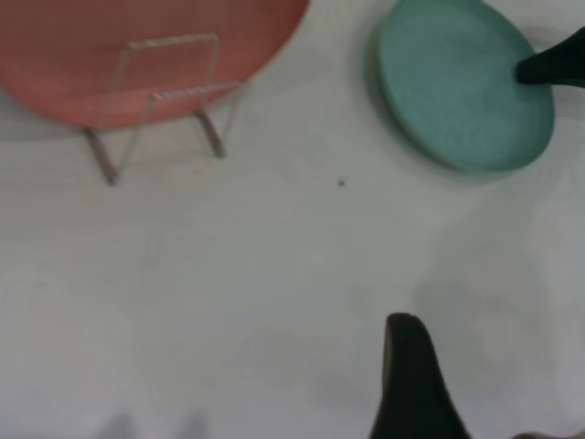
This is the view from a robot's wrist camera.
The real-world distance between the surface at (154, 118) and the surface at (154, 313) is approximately fourteen centimetres.
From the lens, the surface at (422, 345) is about eleven centimetres away.
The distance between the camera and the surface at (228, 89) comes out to forty-two centimetres.
